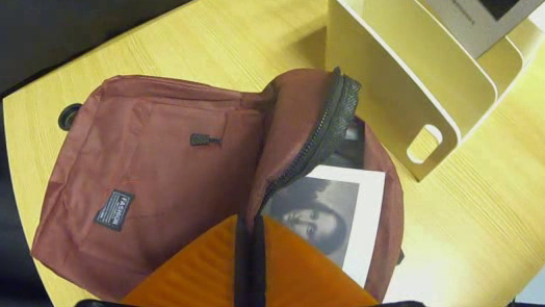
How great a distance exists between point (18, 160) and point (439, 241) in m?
0.633

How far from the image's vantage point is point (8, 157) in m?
0.435

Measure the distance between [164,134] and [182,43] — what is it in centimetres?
24.4

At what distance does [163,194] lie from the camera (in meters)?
0.348

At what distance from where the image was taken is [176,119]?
1.215 ft

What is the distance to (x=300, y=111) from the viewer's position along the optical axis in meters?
0.170

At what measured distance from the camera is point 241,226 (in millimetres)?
140

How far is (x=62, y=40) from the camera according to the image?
0.447 metres

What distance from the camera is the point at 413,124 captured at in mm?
346

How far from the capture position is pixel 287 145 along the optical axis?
0.160 meters

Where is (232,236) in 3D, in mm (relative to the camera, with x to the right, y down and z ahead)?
(-15, 39, 131)

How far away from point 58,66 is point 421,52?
1.981ft

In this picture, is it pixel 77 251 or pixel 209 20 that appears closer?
pixel 77 251

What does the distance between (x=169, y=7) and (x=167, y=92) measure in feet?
0.918

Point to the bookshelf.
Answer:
[407,64]

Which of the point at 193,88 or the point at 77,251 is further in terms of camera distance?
the point at 193,88

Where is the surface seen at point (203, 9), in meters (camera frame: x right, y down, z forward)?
(-0.126, -0.298, 0.548)
